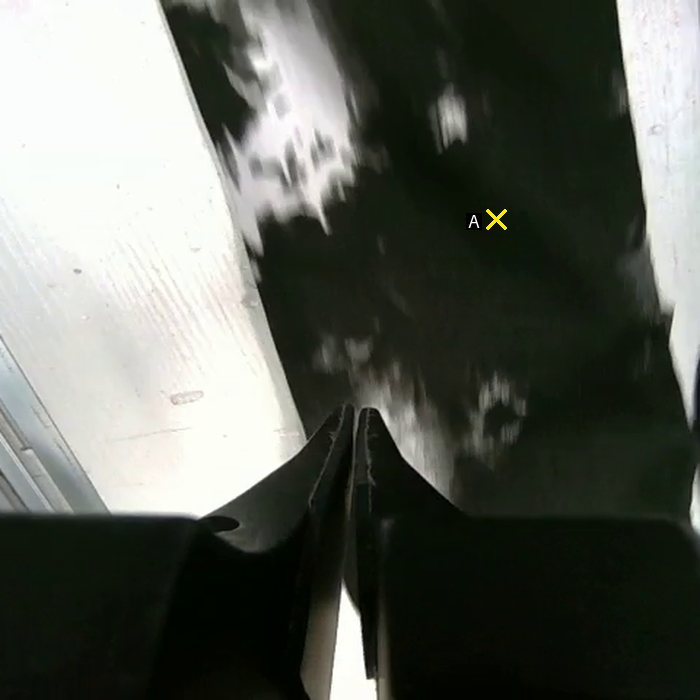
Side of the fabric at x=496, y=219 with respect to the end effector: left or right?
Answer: right
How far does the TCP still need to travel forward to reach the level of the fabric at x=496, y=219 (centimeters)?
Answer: 11.7
